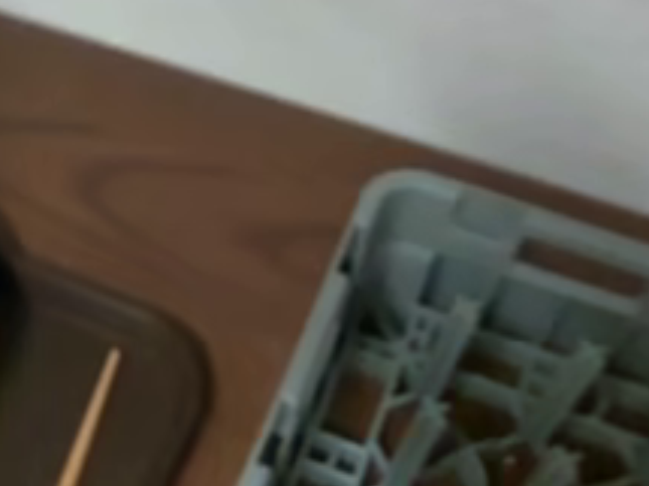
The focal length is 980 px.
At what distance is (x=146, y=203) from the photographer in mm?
557

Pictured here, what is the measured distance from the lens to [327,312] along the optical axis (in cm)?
41.1

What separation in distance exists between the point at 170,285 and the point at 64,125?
13.2 centimetres

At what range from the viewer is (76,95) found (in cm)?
59.9

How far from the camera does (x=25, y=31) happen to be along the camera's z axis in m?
0.626

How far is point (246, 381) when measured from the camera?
0.497 metres

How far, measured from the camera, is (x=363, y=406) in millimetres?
488

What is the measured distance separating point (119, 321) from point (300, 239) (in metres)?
0.116

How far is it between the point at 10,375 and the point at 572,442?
278 millimetres

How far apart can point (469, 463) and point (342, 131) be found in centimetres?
22.9

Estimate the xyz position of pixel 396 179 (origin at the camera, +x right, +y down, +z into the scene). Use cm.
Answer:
(3.0, -2.8, 45.8)

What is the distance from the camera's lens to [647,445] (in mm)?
481

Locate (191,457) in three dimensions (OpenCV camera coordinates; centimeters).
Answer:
(-6.5, 10.4, 46.8)

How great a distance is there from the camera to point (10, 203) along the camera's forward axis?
54.3cm

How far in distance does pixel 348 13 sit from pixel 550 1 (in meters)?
0.106

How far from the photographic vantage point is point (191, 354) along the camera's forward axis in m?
0.495

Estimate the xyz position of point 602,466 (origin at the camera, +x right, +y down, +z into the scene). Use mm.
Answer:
(129, 107, 489)
